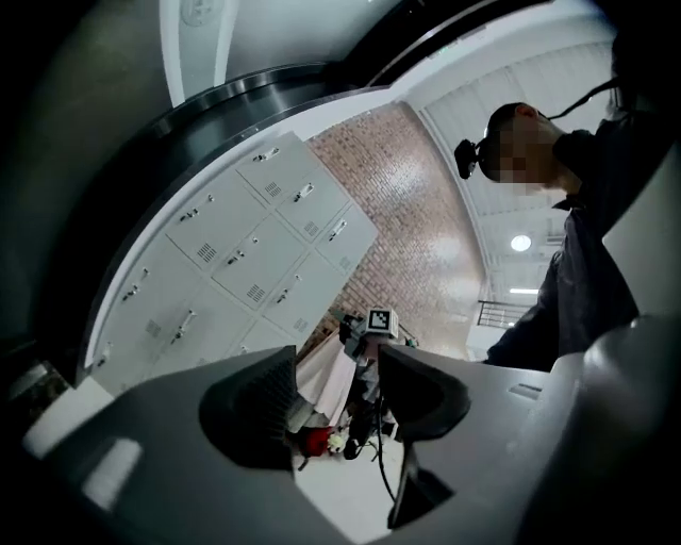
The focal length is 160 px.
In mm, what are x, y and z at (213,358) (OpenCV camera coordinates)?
(-603, 418, 593)

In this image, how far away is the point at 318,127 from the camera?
115.0 cm

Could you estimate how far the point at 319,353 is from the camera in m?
1.140

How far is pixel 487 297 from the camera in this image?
4192 mm

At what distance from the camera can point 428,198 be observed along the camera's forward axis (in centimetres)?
239.3

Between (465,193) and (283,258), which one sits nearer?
(283,258)

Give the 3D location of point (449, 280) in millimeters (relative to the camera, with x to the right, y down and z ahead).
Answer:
(2149, 192, 2805)

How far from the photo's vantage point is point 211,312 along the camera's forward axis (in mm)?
603

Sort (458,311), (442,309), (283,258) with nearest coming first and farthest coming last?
1. (283,258)
2. (442,309)
3. (458,311)

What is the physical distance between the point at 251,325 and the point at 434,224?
290.9cm

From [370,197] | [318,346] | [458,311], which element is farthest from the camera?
[458,311]

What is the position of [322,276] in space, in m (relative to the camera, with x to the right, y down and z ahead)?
(-0.097, 0.031, 0.907)

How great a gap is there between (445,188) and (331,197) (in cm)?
324.5

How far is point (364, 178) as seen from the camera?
63.81 inches

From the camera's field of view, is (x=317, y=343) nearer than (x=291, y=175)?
No

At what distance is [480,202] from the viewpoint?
10.488 feet

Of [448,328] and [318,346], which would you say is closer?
[318,346]

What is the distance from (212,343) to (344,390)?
3.067 feet

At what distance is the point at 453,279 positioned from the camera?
9.567 feet

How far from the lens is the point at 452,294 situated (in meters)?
2.909

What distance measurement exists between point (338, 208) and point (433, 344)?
2905 millimetres

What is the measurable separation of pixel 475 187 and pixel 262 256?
4.806 meters

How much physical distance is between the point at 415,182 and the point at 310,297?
2.421 m
